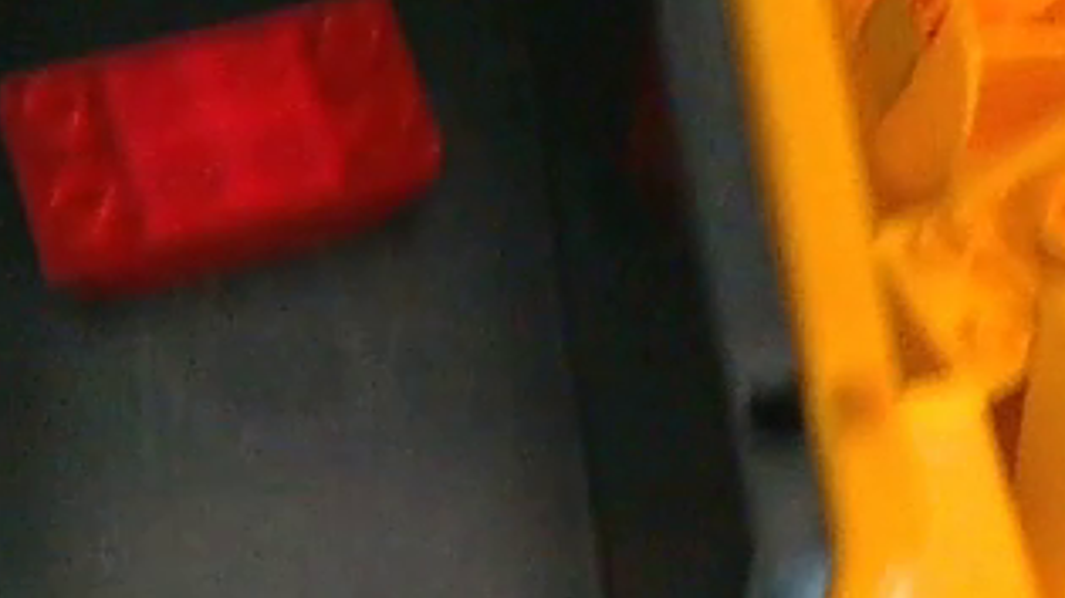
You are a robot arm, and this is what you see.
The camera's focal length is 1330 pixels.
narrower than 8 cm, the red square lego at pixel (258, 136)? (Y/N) Y
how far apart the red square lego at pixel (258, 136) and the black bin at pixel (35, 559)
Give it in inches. around 3.0 in
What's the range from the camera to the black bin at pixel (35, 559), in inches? around 8.2 in
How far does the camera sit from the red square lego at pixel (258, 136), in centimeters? around 21.0 cm
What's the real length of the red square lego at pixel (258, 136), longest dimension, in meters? around 0.064 m
